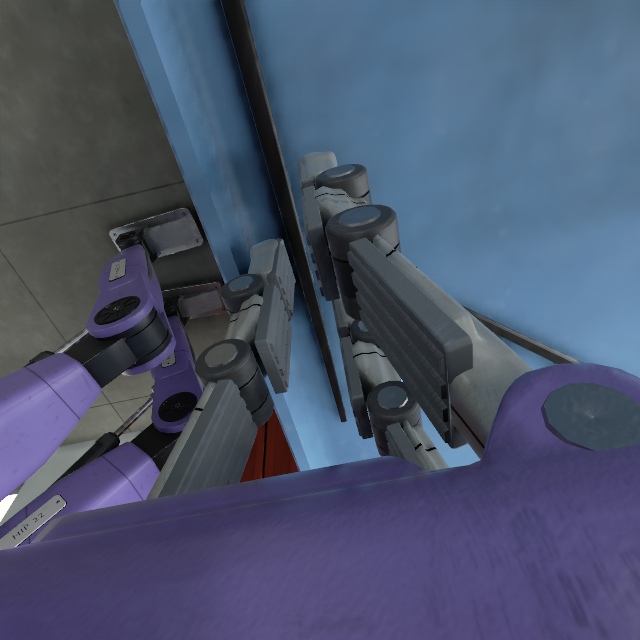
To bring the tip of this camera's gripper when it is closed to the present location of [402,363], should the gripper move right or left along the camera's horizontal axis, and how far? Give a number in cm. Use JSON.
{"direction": "right", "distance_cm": 1.9}

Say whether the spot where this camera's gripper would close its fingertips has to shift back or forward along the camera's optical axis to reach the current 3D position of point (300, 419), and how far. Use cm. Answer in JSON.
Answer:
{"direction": "forward", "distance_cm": 7.4}

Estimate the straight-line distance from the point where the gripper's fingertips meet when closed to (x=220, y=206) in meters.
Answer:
0.04

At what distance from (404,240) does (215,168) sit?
3.41 inches

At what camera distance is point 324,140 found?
0.16 meters

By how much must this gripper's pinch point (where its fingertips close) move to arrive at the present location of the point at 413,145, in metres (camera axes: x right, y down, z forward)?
(0.043, -0.054, 0.013)

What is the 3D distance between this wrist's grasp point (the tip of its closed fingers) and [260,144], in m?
0.06

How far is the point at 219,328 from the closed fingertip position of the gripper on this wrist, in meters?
1.05

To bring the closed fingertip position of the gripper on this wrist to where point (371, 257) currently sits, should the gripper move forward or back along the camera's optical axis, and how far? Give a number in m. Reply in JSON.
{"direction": "back", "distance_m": 0.078}

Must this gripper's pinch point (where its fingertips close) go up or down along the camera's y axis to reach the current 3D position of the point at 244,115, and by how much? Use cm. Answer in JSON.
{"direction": "up", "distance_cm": 6.1}

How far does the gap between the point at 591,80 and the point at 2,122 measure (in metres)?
1.08

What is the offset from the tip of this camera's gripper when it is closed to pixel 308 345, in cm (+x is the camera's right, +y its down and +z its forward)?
(-0.1, 2.9, 6.5)

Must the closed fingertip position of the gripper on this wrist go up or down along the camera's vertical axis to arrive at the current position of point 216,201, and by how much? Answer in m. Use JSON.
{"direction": "up", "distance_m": 0.028}

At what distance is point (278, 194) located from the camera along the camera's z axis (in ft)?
0.52

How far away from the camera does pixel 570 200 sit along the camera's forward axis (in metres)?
0.18

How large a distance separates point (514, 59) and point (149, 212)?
0.96 metres

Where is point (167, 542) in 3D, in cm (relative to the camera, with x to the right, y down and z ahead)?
(-1.2, 1.8, 3.2)

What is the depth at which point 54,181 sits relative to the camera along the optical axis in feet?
2.98

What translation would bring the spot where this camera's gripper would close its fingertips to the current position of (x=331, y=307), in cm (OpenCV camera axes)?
(1.1, 0.9, 5.3)

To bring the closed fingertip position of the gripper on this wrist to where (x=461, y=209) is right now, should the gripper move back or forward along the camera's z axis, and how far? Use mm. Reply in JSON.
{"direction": "forward", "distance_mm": 29}
